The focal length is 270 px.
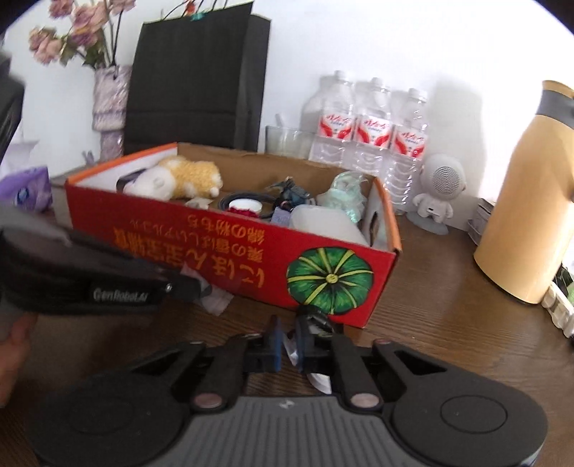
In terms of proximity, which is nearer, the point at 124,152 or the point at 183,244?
the point at 183,244

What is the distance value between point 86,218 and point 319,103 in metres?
0.410

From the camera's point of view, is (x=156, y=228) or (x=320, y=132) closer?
(x=156, y=228)

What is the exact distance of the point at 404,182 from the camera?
1.376 ft

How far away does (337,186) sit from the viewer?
0.330 meters

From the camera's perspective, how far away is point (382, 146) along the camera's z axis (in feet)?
1.305

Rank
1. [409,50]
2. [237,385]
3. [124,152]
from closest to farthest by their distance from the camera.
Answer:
[237,385] < [409,50] < [124,152]

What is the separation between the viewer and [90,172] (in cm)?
23.7

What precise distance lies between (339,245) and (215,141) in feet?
1.073

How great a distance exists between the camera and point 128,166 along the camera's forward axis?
0.299 m

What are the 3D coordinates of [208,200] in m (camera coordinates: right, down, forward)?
(-0.109, -0.071, 0.336)

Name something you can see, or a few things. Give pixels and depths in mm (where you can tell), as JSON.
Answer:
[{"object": "crumpled clear wrapper", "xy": [290, 345]}, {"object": "white disc", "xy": [319, 383], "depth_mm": 148}, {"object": "tissue pack", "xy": [25, 187]}]

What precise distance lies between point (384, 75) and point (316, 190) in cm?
25.7

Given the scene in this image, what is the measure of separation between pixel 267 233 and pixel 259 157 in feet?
0.791

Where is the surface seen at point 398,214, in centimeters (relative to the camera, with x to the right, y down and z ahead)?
(19.1, -7.2, 44.9)

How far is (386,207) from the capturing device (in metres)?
0.240

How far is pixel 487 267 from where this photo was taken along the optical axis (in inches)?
12.08

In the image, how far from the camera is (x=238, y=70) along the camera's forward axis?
0.330 m
